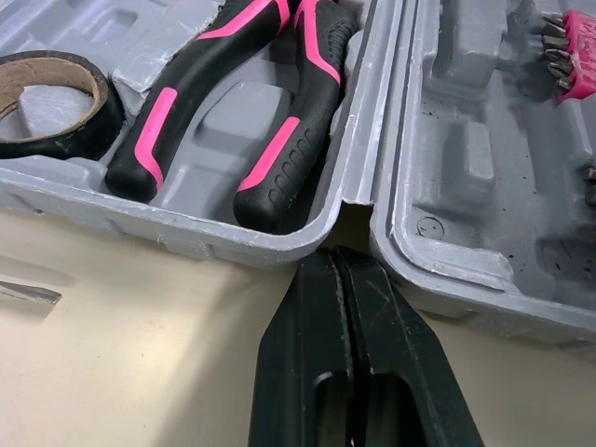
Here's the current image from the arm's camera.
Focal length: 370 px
- depth to the point at (326, 337): 6.0 centimetres.
- the point at (72, 78) distance from viewpoint: 10.8 centimetres.
- the point at (145, 134) camera range: 9.1 centimetres.
- camera-to-point at (356, 160) distance: 9.2 centimetres.
- the point at (64, 227) distance to camera: 9.6 centimetres.
- more remote of the point at (227, 102) and the point at (157, 294): The point at (227, 102).
